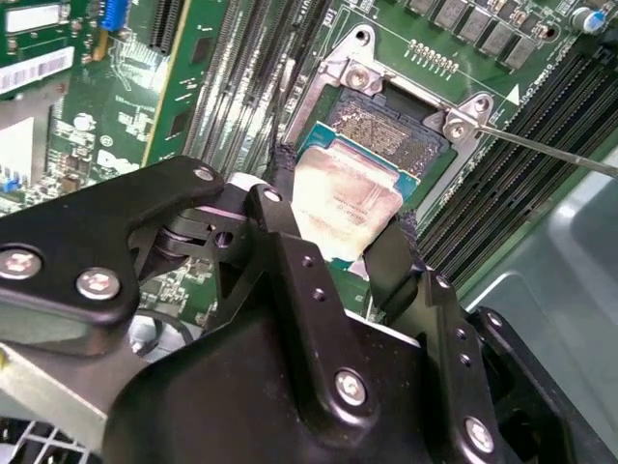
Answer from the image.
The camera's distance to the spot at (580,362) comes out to fourteen centimetres.
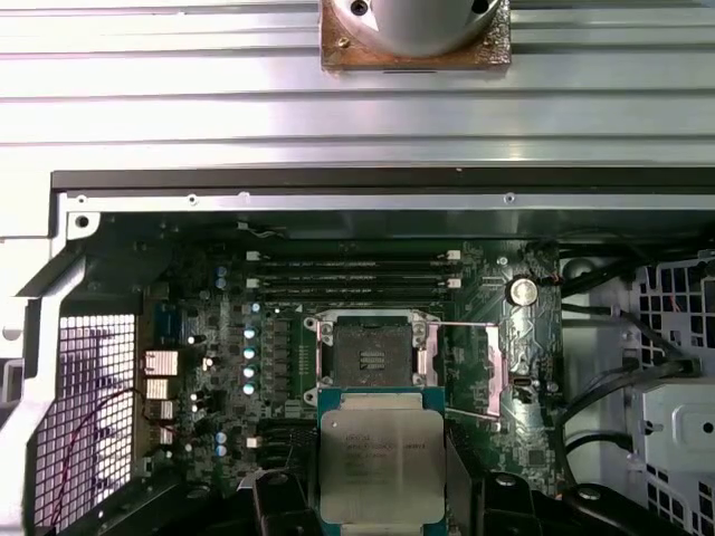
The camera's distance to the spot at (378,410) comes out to fifteen centimetres.
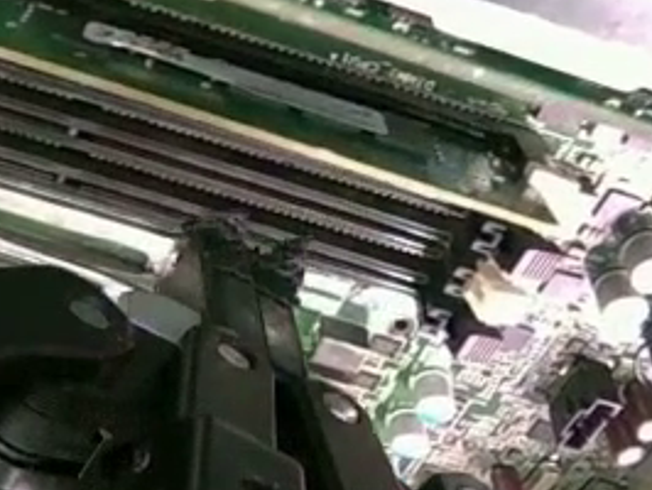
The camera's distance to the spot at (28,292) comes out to eleven centimetres.
